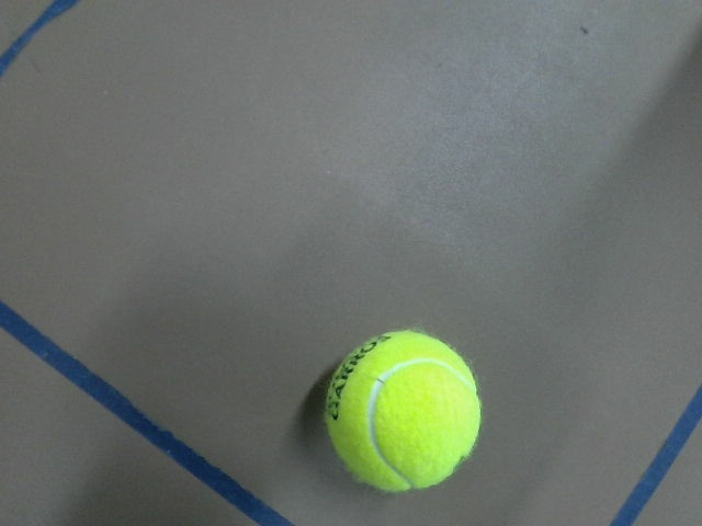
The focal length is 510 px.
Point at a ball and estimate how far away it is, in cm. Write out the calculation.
Position in the image: (403, 402)
Edge pixels: (368, 341), (439, 481)
Span in the image = sqrt((439 - 368)^2 + (481 - 341)^2) = 157 px
Physical span ≈ 6.3 cm
Distance = focal length * physical span / span in the image = 510 * 6.3 / 157 = 20.5 cm
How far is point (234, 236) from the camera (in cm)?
25.9
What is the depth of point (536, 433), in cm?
26.3
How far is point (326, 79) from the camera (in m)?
0.269
